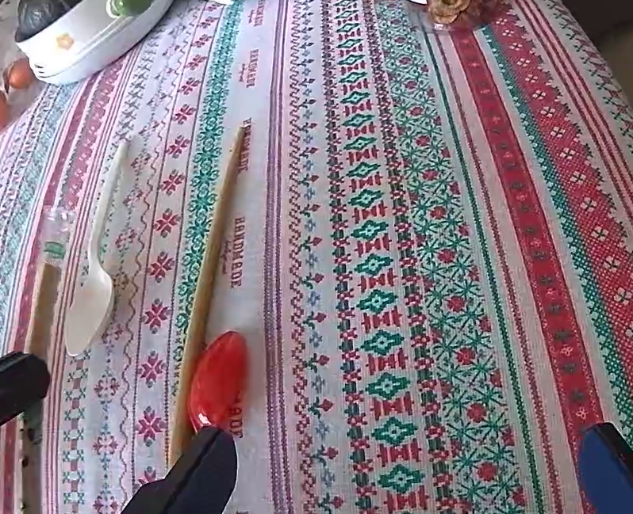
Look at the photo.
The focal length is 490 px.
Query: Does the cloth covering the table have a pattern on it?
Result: Yes, it does.
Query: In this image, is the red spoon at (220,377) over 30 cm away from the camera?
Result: no
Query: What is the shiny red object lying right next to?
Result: The shiny red object is right next to a long, thin wooden stick.
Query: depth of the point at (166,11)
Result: 40.1 cm
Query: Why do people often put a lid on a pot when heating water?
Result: A lid traps the heat, so the water boils sooner and less energy is used.
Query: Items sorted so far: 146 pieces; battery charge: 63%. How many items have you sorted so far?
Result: 146 pieces
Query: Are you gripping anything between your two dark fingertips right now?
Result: No, the gap between my fingertips is open with only the tablecloth visible there.
